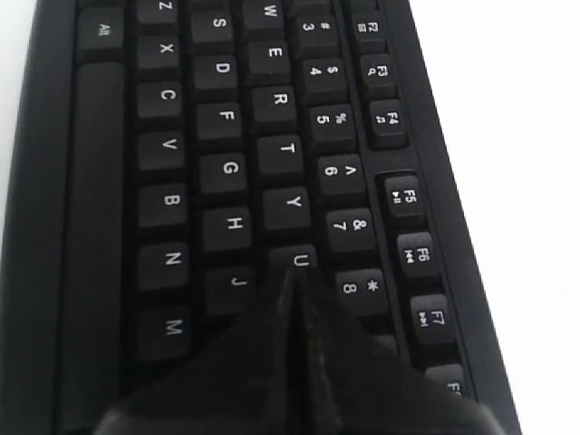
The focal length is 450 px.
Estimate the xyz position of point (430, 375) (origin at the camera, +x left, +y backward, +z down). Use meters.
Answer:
(-0.038, -0.123, 0.048)

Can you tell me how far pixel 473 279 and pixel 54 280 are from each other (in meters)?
0.123

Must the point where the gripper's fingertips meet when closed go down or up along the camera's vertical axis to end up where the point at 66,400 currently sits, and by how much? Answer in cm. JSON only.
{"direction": "down", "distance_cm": 1.9}

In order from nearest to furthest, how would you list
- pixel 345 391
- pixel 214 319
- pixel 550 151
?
pixel 345 391 < pixel 214 319 < pixel 550 151

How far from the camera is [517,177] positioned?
0.169 m

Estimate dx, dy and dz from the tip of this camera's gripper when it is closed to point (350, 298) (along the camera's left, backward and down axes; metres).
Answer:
(-0.016, -0.009, -0.005)

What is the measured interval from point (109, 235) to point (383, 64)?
0.107 meters

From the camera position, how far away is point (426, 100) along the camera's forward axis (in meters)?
0.157

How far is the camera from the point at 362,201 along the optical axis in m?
0.143

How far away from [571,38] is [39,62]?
0.213 m

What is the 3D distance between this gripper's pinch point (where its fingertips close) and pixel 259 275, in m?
0.019

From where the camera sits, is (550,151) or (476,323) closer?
(476,323)

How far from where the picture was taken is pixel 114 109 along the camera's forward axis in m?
0.148

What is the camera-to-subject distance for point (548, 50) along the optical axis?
191mm

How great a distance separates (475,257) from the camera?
13.8 cm

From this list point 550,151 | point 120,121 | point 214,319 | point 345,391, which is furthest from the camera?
point 550,151

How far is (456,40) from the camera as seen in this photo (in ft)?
0.616

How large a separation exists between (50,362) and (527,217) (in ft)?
0.532

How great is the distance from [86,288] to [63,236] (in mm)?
19

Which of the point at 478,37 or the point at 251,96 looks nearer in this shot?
the point at 251,96

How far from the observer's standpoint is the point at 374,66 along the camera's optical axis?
0.158 meters

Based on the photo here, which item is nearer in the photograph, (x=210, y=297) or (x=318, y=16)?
(x=210, y=297)

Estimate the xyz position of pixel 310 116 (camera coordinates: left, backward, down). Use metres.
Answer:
(-0.007, -0.149, -0.028)

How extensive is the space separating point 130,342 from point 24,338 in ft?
0.099

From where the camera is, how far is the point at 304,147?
0.489 ft

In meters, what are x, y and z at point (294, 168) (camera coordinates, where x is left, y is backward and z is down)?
(-0.002, -0.143, -0.010)

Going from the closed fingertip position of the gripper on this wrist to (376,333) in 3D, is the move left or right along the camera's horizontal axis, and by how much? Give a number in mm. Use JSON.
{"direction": "right", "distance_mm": 23}
